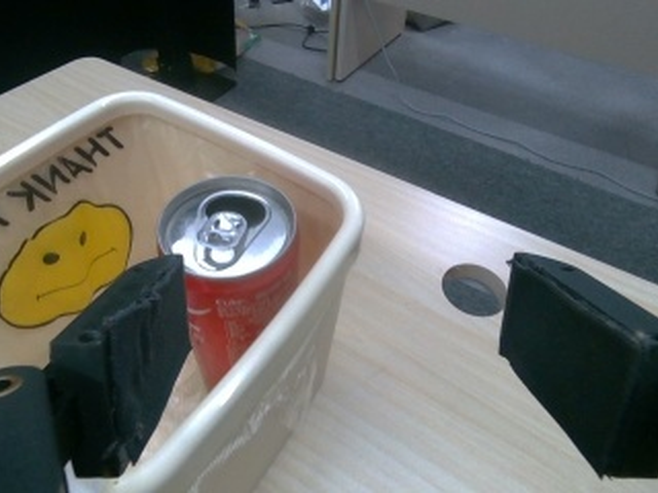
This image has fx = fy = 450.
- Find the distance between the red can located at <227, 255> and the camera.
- 16 cm
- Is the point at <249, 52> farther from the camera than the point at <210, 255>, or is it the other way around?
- the point at <249, 52>
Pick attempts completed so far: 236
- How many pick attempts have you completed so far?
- You asked about my completed pick attempts, and there have been 236.
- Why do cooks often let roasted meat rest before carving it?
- Resting helps the meat hold on to its juices when it is cut.
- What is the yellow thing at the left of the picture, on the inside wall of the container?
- It is a yellow cartoon face with a black outline.
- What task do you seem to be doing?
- Moving a can into or out of a bin
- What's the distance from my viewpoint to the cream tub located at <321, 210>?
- 21 cm
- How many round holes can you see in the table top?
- There is one round hole in the table top.
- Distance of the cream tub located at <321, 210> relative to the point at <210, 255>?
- 6 cm
